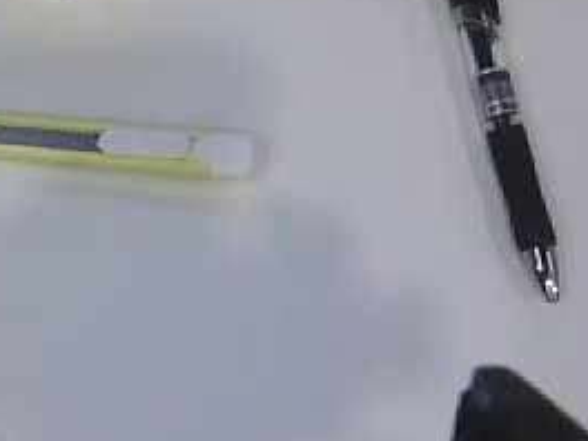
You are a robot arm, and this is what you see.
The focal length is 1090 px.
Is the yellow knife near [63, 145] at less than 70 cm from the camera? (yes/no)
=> Yes.
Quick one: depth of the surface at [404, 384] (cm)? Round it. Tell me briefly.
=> 33 cm, roughly.
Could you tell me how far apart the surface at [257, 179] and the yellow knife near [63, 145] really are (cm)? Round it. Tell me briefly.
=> About 6 cm.
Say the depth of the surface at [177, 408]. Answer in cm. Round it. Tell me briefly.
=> The surface at [177, 408] sits about 33 cm away.
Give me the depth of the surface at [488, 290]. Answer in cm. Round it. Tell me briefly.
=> I'd say 34 cm.
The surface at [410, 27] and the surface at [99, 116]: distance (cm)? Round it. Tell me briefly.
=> It comes to 11 cm.
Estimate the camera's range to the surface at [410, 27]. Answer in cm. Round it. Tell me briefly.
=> It's 36 cm away.
